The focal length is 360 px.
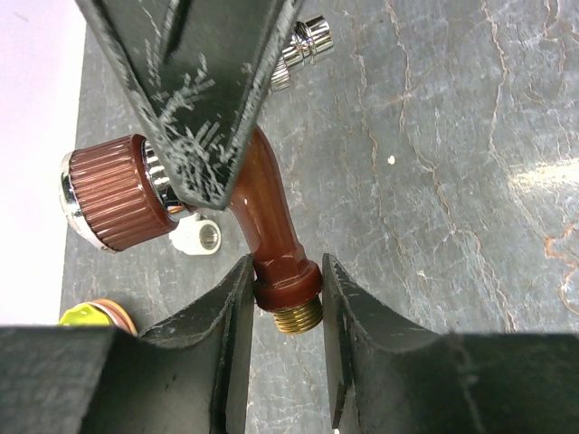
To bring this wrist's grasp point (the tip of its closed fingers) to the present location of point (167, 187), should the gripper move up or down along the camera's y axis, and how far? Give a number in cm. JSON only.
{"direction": "up", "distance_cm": 2.8}

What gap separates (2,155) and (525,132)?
68.6cm

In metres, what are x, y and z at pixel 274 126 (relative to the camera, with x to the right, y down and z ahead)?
(-0.021, -0.097, 0.375)

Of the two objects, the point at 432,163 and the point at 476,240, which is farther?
the point at 432,163

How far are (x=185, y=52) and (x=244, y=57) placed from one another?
13 mm

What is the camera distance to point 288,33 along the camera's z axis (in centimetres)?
7.9

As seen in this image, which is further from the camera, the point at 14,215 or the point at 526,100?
the point at 14,215

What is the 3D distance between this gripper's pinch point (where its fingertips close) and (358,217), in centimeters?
17.7

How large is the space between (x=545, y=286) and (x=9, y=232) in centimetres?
69.1

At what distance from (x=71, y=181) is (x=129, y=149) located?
0.066 ft

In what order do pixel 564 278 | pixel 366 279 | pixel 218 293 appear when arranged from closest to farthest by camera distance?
1. pixel 218 293
2. pixel 564 278
3. pixel 366 279

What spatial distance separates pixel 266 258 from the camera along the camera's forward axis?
0.423ft

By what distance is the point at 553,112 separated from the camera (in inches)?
9.62

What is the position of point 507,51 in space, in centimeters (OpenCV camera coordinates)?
(15.9, -12.5, 26.3)

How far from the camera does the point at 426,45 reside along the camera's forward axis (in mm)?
296

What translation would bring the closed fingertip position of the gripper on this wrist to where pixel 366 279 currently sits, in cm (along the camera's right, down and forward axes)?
(6.4, 3.5, 15.7)

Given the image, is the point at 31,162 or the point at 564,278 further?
the point at 31,162

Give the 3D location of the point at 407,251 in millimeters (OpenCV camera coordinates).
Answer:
(92, 27, 290)

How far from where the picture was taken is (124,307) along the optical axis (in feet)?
1.596

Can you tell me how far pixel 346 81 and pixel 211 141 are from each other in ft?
0.923

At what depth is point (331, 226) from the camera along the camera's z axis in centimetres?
32.9

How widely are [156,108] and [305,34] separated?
6.6 centimetres

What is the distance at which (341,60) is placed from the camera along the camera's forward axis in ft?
1.111

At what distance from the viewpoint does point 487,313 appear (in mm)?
255

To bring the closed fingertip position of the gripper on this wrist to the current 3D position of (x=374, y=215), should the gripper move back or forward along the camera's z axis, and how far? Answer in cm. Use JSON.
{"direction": "forward", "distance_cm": 15.9}

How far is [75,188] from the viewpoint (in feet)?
0.358

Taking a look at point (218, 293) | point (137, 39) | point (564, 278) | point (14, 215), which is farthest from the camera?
point (14, 215)
